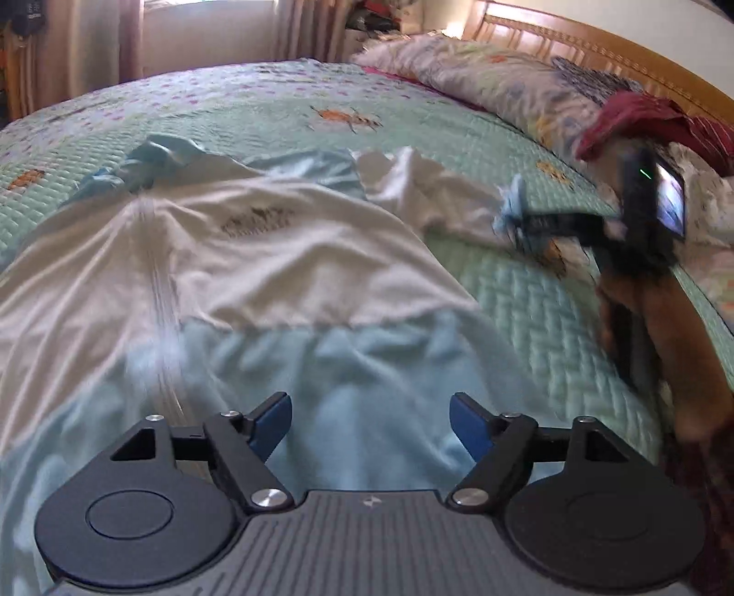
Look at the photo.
the depth at point (171, 176), in mm? Leave out the unit. -> 282
Find the real distance, not the image one, between point (288, 227) and point (451, 144). Report lengths in mm. Leave out the unit. -> 397
What's the length of the vector from point (339, 405) to point (171, 176), in mm? Leave out the unit. -> 286
